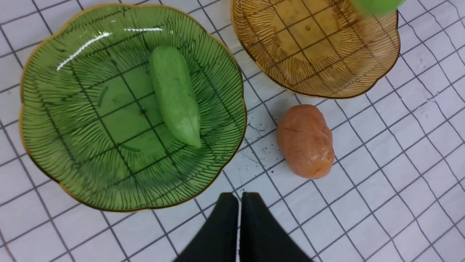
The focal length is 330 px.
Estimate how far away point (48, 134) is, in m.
0.37
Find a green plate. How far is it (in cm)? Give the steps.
Location: (54, 108)
Opposite edges: (21, 107), (245, 107)
Span in pixels = 245 - 21 = 224 px
Real span: about 24.5 cm
Distance from the camera = focal length * real span / span in pixels = 330 * 24.5 / 224 = 36.1 cm
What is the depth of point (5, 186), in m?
0.36
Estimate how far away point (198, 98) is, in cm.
42.4
